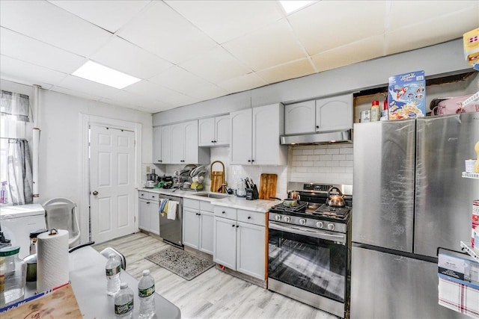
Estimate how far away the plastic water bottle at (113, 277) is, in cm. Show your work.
Edge pixels: (113, 254), (113, 296)
Real span ≈ 20.2 cm
Span in pixels = 296 - 254 = 42 px
Focal length ≈ 210 px
Depth = focal length * real span / span in pixels = 210 * 20.2 / 42 = 101.0 cm
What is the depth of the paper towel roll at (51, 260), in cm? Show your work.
Edge pixels: (53, 228), (52, 288)
Real span ≈ 25.9 cm
Span in pixels = sqrt((53 - 52)^2 + (288 - 228)^2) = 60 px
Depth = focal length * real span / span in pixels = 210 * 25.9 / 60 = 90.7 cm
